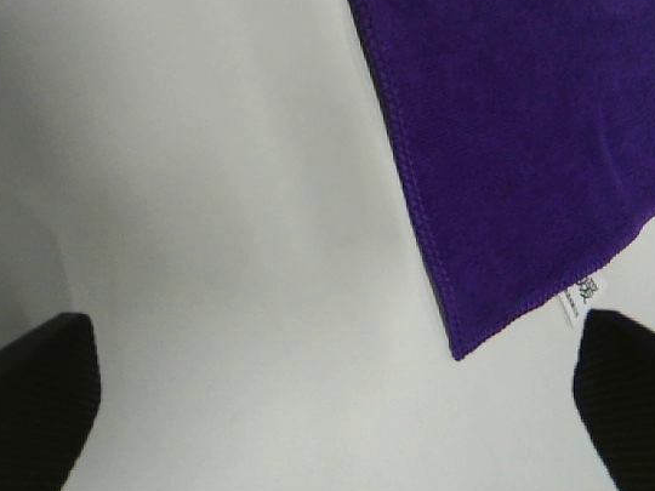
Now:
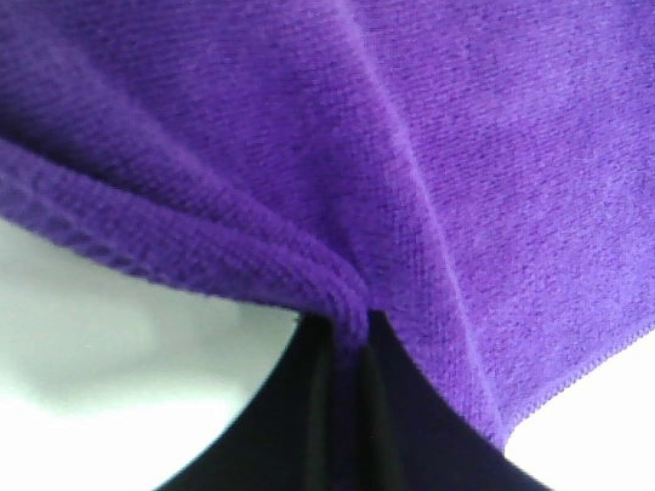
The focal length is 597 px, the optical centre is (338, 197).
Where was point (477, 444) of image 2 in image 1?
on the gripper
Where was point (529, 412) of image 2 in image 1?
out of view
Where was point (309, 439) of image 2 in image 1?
on the gripper
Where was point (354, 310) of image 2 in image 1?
moved
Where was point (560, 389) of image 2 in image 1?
out of view
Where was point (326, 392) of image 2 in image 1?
on the gripper
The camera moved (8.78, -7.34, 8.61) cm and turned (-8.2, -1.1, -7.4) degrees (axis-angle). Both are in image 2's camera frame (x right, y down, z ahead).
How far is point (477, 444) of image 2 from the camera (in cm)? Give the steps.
In image 1: it moves with the camera, so can't triangulate
Depth ≈ 7.4 cm
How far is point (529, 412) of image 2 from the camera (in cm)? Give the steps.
In image 1: out of view, so can't triangulate
Depth ≈ 16.7 cm
